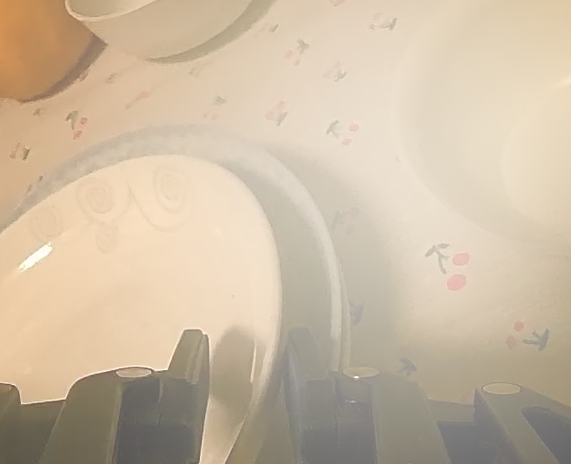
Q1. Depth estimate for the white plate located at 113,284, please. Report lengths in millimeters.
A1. 202 millimeters

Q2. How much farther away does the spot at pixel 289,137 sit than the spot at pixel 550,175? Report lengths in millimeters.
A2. 58 millimeters

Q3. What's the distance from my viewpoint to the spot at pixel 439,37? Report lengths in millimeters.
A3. 194 millimeters

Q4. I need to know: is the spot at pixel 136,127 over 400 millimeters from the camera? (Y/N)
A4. N

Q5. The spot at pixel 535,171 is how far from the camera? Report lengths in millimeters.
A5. 199 millimeters

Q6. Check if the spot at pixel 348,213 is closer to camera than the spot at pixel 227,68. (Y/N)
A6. Y

